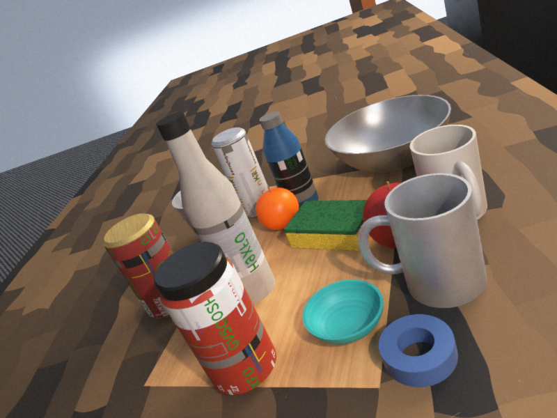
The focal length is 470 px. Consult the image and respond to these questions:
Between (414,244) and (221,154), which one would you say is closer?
(414,244)

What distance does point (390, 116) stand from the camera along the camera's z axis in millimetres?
790

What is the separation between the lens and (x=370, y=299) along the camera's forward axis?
1.579 feet

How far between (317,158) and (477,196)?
38.7 cm

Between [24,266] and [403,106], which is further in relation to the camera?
[24,266]

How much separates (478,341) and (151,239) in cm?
36.0

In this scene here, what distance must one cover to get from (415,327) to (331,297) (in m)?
0.103

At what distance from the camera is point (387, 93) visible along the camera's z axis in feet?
3.259

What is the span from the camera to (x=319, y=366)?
0.447 meters

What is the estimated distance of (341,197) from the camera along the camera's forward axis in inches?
27.45

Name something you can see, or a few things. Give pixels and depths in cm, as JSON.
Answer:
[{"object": "sponge", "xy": [326, 225], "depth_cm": 58.8}, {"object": "bowl", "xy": [343, 311], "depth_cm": 49.1}, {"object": "mug", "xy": [432, 242], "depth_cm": 41.6}]

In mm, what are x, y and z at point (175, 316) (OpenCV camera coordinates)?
(-88, 92, 405)

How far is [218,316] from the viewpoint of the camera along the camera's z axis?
1.318ft

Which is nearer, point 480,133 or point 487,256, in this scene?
point 487,256

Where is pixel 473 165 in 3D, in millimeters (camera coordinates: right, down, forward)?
(213, -48, 518)

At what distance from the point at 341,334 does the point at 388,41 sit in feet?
3.566

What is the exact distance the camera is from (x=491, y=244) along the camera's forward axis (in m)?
0.506

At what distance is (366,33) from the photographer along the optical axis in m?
1.516
